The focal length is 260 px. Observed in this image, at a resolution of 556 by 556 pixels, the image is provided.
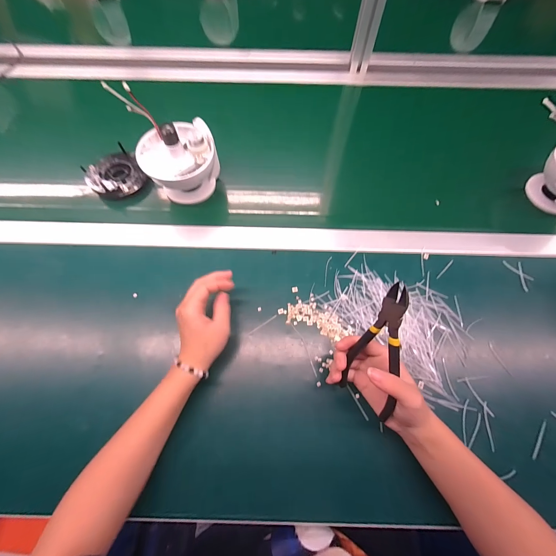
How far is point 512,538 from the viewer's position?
24.7 centimetres

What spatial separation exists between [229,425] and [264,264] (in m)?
0.23

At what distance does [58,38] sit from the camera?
1315mm

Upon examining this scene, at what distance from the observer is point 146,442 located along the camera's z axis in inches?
10.77

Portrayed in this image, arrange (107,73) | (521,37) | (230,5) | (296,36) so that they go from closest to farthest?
(107,73), (230,5), (296,36), (521,37)

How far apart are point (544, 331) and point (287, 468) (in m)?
0.41

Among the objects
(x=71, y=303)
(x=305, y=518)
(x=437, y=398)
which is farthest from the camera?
(x=71, y=303)

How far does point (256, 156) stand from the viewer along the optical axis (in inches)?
41.60

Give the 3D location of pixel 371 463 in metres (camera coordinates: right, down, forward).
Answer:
(0.111, 0.222, 0.313)

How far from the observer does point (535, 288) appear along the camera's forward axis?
0.40 m

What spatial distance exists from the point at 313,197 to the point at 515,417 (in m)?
0.43

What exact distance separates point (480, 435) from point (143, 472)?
15.88 inches

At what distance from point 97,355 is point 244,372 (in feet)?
0.68

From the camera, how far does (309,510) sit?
306 millimetres

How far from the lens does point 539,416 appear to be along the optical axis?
1.104 feet

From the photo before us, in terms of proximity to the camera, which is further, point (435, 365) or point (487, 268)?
point (487, 268)

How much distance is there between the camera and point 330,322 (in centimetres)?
37.7

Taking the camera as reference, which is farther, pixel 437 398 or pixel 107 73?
pixel 107 73

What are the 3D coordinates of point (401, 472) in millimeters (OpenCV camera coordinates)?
(143, 225, 303)

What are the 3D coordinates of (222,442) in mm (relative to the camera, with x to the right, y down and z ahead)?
(-69, 203, 323)

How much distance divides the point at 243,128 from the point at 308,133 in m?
0.25

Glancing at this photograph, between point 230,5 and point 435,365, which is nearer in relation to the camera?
point 435,365

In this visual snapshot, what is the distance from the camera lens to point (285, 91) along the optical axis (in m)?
0.91
